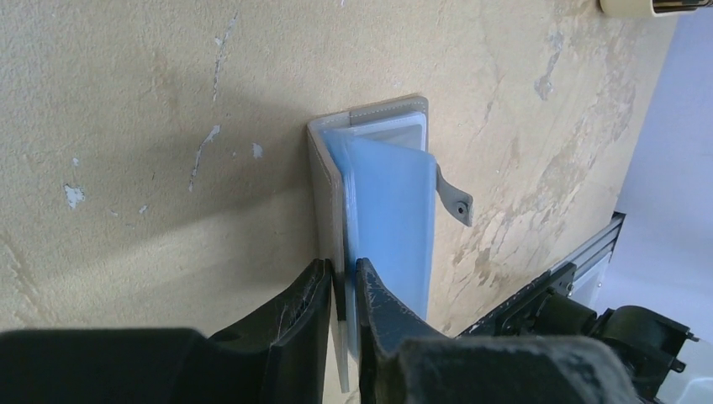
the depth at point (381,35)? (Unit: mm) 190 millimetres
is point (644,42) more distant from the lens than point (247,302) yep
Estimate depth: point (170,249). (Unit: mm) 156 millimetres
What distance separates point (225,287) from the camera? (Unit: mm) 181 millimetres
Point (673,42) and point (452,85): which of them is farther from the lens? point (673,42)
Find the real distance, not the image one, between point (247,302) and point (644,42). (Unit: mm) 542 millimetres
